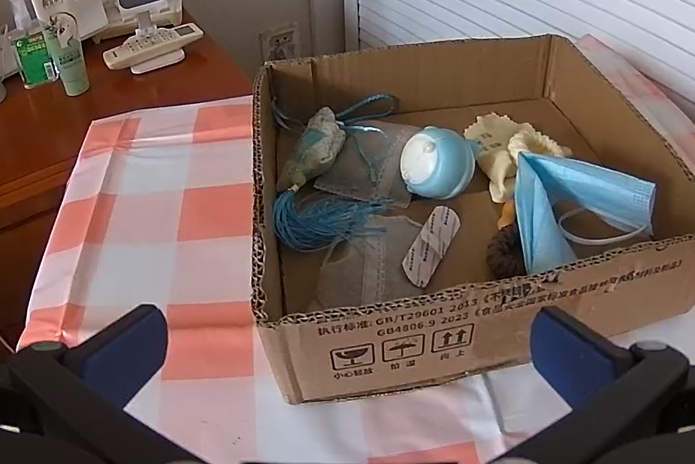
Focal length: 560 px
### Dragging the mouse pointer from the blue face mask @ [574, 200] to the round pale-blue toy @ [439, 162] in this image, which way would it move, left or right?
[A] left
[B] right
A

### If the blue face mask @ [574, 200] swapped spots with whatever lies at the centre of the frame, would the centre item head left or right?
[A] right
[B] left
A

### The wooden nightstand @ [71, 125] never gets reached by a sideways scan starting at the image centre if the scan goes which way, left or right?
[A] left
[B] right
B

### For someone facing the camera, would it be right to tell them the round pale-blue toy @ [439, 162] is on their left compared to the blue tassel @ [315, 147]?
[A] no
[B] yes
B

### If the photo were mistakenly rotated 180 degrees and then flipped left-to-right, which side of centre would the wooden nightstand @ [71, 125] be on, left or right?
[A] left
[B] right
A

